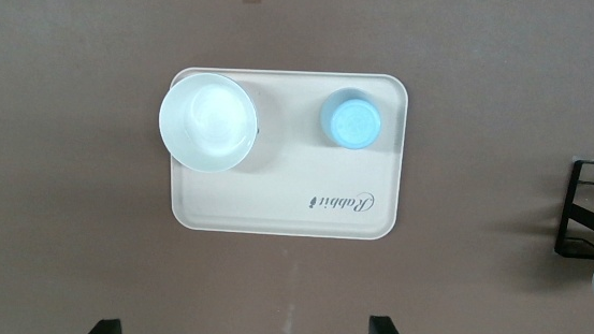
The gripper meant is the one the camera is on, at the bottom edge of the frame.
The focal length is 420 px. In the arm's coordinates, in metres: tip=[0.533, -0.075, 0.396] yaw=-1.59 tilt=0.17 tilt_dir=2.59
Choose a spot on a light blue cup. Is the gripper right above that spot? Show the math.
Light blue cup: pixel (350, 117)
Going straight down, the gripper lands at: (292, 145)
Gap right in the picture ≈ 0.068 m
Gap up in the picture ≈ 0.045 m
Picture right, in the arm's axes = (cos(yaw), sin(yaw)) = (cos(-1.59), sin(-1.59)) = (-0.019, -1.000)
Picture up, in the arm's axes = (-sin(yaw), cos(yaw)) = (1.000, -0.019)
Move = gap right × picture right + gap up × picture up = 0.068 × (-0.019, -1.000) + 0.045 × (1.000, -0.019) = (0.044, -0.069) m
Goal = tip + move = (0.533, -0.075) + (0.044, -0.069) = (0.577, -0.144) m
Length of the move = √(0.044² + (-0.069)²) = 0.082 m
Lined up (within 0.02 m)? 0.082 ≥ 0.02, so no
